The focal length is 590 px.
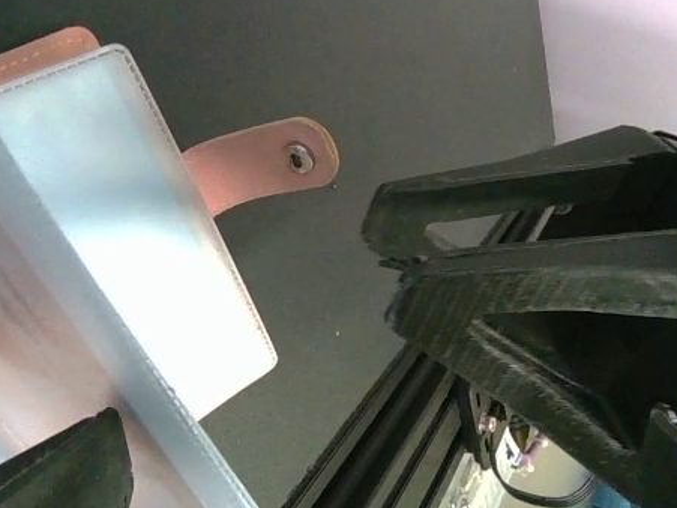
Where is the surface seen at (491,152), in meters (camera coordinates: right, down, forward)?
(0.111, -0.073, 0.419)

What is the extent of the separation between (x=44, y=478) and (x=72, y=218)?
0.223ft

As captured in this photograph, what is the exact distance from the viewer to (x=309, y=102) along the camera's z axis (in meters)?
0.232

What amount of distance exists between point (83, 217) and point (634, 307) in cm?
11.4

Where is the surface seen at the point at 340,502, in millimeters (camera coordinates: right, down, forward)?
(1, 108, 257)

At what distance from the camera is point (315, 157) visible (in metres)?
0.165

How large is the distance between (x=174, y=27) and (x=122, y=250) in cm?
7.5

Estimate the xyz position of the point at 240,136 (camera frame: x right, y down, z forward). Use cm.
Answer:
(-2.8, -3.4, 17.4)

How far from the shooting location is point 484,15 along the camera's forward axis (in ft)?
1.343

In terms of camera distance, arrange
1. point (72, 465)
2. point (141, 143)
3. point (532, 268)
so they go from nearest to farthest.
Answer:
point (72, 465) → point (532, 268) → point (141, 143)

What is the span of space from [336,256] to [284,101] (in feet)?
0.218

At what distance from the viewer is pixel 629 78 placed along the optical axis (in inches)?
23.13

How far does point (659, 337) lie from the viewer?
0.121 meters

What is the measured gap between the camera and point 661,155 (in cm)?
13.9

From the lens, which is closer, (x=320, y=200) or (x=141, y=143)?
(x=141, y=143)

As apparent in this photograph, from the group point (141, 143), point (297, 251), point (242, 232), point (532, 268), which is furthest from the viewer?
point (297, 251)

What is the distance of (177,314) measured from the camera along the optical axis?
0.495 ft

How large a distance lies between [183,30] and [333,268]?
0.108m

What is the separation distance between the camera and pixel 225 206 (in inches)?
7.36

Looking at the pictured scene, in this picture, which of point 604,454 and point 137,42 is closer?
point 604,454

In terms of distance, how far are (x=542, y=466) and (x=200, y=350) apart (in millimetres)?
437

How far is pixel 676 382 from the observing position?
117 millimetres

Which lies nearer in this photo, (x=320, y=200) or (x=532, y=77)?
(x=320, y=200)
